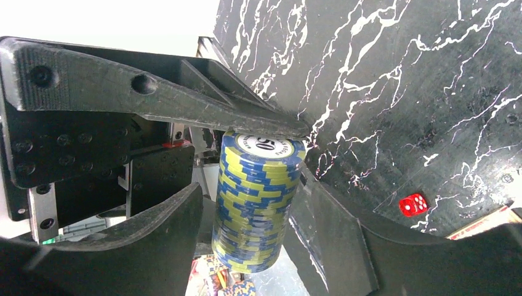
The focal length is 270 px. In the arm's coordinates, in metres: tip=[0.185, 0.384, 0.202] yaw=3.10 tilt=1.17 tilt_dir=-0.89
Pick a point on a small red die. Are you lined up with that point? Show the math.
Small red die: pixel (412, 205)
Where the gripper would land if it went straight down: (423, 158)
Offset right in the picture ≈ -0.002 m
Offset up in the picture ≈ -0.043 m
Picture right, in the arm's axes = (cos(yaw), sin(yaw)) = (cos(3.10), sin(3.10)) = (-0.999, 0.042)
Picture up, in the arm's axes = (-sin(yaw), cos(yaw)) = (-0.042, -0.999)
Move = offset right × picture right + offset up × picture up = -0.002 × (-0.999, 0.042) + (-0.043) × (-0.042, -0.999) = (0.004, 0.043) m
Goal = tip + move = (0.185, 0.384) + (0.004, 0.043) = (0.189, 0.427) m
Distance to move = √(0.004² + 0.043²) = 0.043 m
Lined up (within 0.02 m)? 0.043 ≥ 0.02, so no
